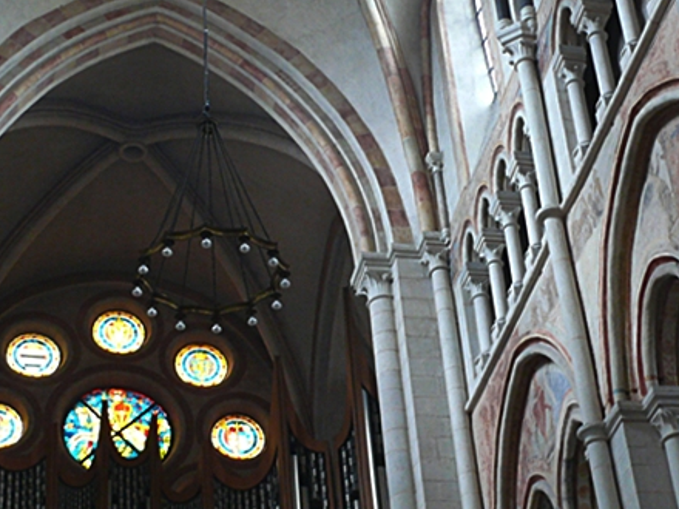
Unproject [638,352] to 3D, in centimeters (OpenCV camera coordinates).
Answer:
(250, 82, 1279)

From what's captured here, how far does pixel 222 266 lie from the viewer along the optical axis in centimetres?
2744

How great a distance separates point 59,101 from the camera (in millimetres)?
23711

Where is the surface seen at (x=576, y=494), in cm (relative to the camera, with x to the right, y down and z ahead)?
(223, 226, 1442)

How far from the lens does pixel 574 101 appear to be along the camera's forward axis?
1459 centimetres

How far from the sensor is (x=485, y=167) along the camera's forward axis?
17369 mm

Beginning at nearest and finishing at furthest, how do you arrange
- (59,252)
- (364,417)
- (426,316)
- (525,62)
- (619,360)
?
(619,360)
(525,62)
(426,316)
(364,417)
(59,252)

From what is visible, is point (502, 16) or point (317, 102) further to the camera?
point (317, 102)

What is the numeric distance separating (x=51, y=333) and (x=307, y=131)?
8934mm

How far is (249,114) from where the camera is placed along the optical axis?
23.7 m

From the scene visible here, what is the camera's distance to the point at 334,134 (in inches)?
812

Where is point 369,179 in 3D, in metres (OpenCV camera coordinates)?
(0.39, -0.97, 20.09)

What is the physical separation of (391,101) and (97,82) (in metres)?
5.63

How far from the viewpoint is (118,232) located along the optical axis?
1067 inches

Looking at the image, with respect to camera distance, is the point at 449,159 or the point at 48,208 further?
the point at 48,208

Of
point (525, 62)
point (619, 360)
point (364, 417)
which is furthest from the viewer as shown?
point (364, 417)

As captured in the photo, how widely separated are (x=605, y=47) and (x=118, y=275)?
15.6m

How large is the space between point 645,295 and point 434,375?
5.92m

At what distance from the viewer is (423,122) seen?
64.9 feet

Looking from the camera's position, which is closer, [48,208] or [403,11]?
[403,11]

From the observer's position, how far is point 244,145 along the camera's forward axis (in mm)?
24628

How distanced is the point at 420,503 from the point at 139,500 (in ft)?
30.3

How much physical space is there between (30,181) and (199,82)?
3.62m
